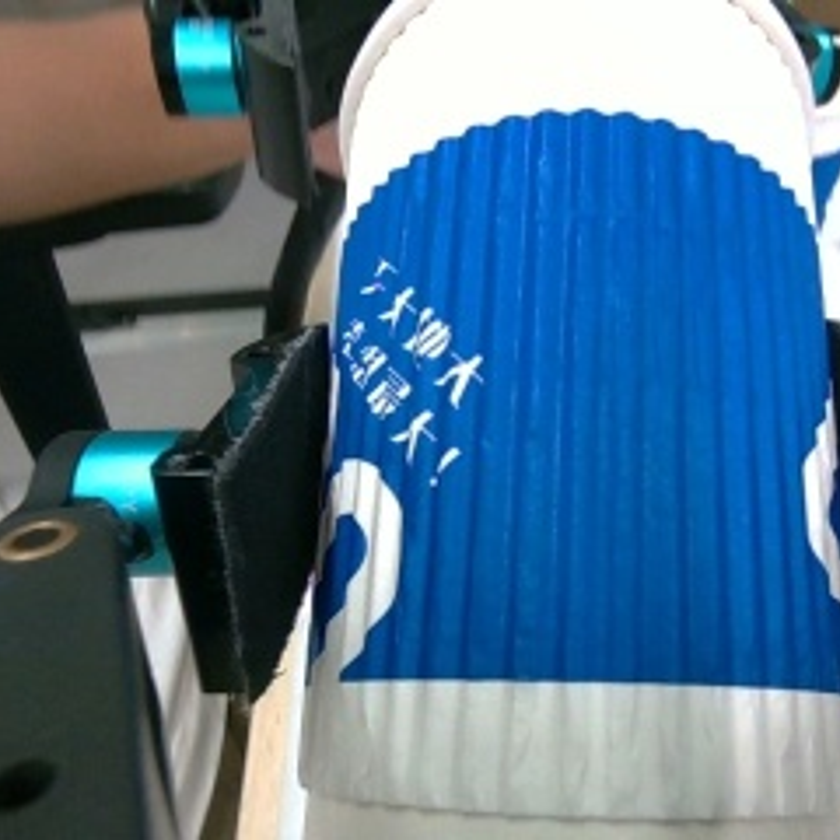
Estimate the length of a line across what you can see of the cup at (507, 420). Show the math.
Physical span ≈ 5.3 cm
Edge pixels: (330, 420), (831, 420)
Span in the image = 831 - 330 = 501 px
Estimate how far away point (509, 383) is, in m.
0.070
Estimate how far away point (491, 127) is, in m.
0.082
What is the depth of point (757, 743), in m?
0.063
